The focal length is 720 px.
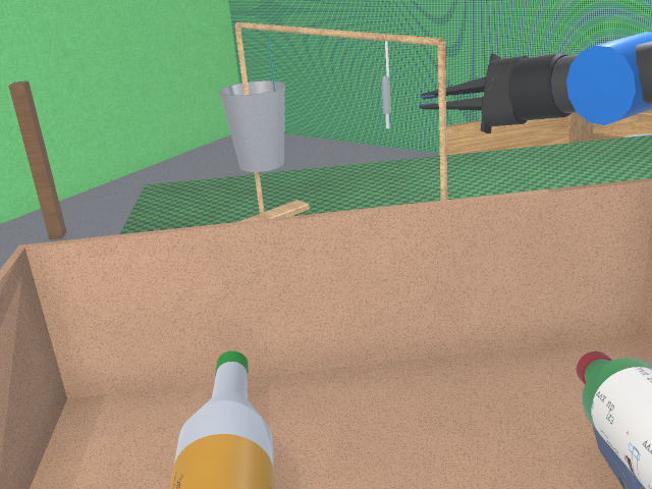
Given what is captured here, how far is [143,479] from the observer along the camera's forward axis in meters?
0.609

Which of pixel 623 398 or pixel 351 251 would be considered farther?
pixel 351 251

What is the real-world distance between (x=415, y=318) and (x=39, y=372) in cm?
35.7

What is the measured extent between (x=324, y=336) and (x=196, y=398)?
13.9 cm

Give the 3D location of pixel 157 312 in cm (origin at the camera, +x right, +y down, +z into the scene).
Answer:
(-16.2, 6.5, 69.4)

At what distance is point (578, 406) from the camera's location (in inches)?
25.49

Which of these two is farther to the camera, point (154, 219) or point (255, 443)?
point (154, 219)

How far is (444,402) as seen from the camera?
669 mm

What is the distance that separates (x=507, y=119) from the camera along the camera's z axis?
868 millimetres

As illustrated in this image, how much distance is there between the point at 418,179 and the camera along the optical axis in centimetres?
123.6

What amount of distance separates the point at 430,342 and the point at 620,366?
0.231 metres

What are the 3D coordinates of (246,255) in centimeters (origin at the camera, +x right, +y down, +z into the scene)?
(-7.5, 1.0, 67.7)

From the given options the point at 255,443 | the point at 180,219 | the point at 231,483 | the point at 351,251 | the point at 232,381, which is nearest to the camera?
the point at 231,483

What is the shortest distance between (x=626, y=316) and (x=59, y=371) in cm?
56.9

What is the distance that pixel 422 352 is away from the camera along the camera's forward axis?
2.411 feet

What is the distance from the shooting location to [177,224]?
114.1cm

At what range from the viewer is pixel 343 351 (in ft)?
2.387

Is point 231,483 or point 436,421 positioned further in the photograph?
point 436,421

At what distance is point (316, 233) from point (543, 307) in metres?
0.243

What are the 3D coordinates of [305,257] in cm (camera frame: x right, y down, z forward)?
(-2.0, 1.2, 68.2)

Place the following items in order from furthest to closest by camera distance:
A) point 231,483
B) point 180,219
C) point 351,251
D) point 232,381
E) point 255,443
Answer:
point 180,219, point 351,251, point 232,381, point 255,443, point 231,483

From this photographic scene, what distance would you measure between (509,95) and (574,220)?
8.65 inches

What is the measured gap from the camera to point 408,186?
3.964ft
